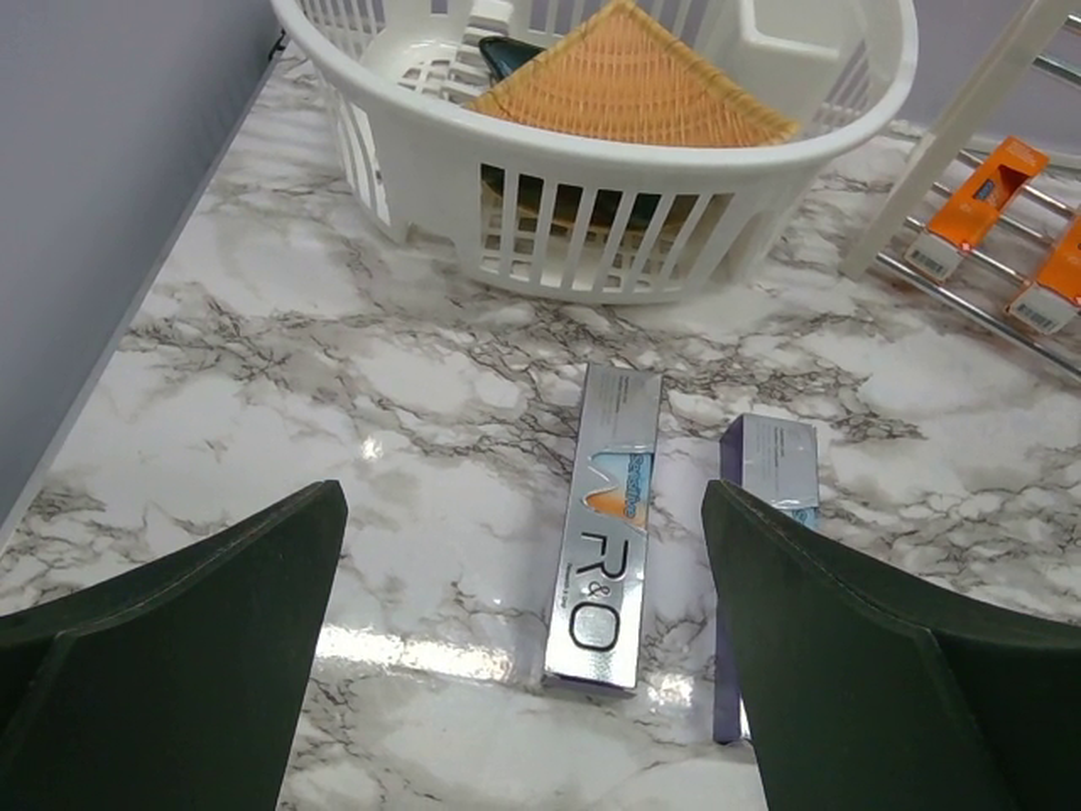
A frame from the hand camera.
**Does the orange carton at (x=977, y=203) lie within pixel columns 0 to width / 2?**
no

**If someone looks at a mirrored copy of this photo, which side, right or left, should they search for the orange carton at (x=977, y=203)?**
left

